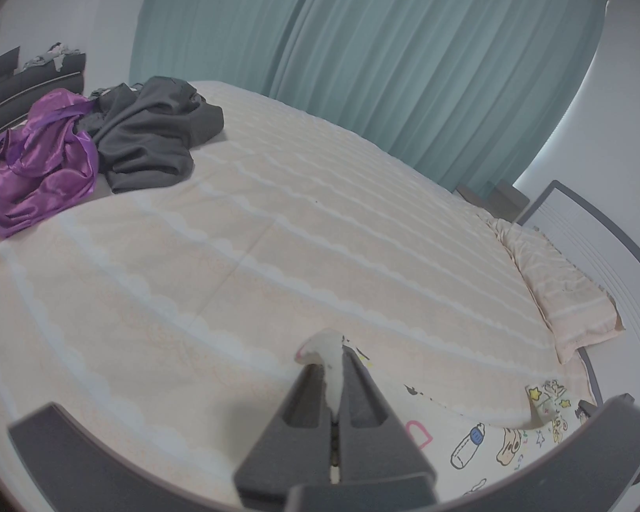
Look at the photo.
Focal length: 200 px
Question: The surface at (x=333, y=166) to the surface at (x=496, y=192), how far? (in meters) Format: JSON
Answer: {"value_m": 1.367}

Question: What distance separates the surface at (x=320, y=191) from the surface at (x=403, y=80)? (in meters) Format: JSON
Answer: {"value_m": 1.104}

Question: The surface at (x=165, y=134) nearer to the lens than the surface at (x=333, y=166)? Format: JSON
Answer: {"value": true}

Question: What is the distance between the surface at (x=484, y=93) and the surface at (x=165, y=134), measured point to point? (in meters) Format: JSON
Answer: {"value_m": 1.515}

Question: The surface at (x=195, y=386) is how far from the camera? (in meters) Format: JSON
Answer: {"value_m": 0.109}

Question: what is distance of the surface at (x=403, y=80) to the camera
(in meters) Format: JSON
Answer: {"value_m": 0.842}

Question: Distance to the surface at (x=496, y=192) exceeds distance to the surface at (x=320, y=191) by how much? (in meters) Format: JSON
Answer: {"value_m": 0.733}

